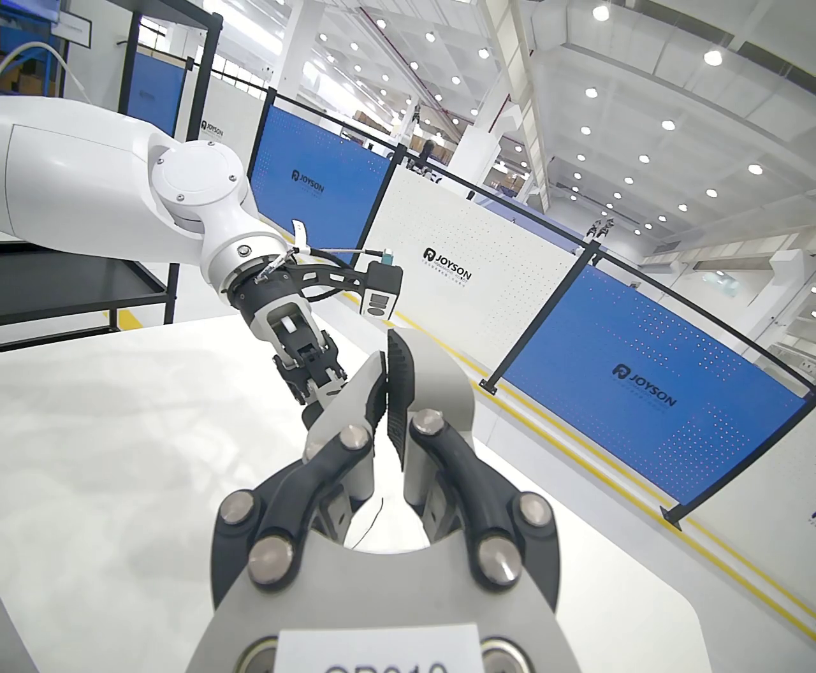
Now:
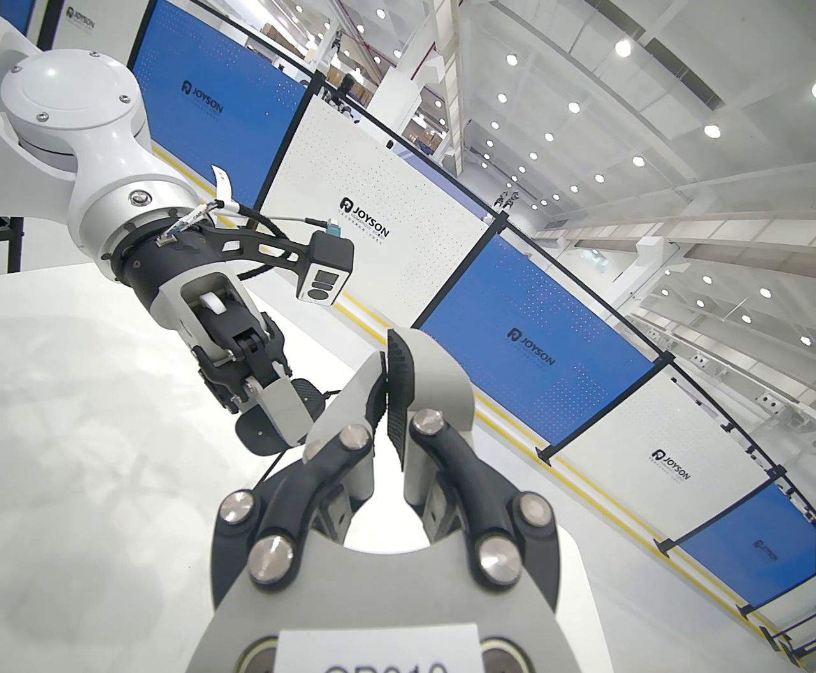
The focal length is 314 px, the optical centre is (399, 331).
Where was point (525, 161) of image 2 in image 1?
[620, 187]
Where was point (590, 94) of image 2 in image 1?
[684, 109]
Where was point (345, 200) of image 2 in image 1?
[428, 250]
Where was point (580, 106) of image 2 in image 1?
[675, 122]
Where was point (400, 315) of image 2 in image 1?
[488, 354]
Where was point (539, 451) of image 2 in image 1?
[665, 511]
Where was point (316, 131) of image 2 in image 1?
[401, 195]
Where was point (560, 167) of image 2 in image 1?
[662, 188]
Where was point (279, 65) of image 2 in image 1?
[368, 145]
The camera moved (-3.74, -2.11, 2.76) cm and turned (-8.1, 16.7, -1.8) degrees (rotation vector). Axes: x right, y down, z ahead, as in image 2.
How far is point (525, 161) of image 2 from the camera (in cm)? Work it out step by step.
Same point in image 1: (620, 187)
Lens distortion: too large to triangulate
Depth ≈ 619.6 cm
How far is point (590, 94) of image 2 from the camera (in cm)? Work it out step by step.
Same point in image 1: (684, 109)
Lens distortion: too large to triangulate
Depth ≈ 402.6 cm
